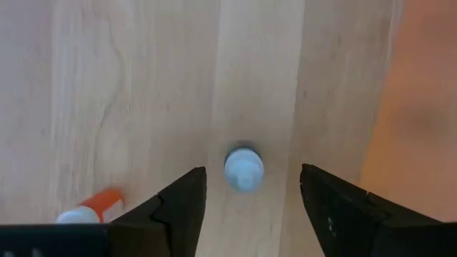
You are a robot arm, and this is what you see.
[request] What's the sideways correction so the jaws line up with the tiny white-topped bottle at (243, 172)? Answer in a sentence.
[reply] Seen from the wrist camera, the tiny white-topped bottle at (243, 172) is offset from the fingertips by 0.4 centimetres to the left.
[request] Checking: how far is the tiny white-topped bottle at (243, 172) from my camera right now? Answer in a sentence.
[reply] The tiny white-topped bottle at (243, 172) is at a depth of 9.8 centimetres.
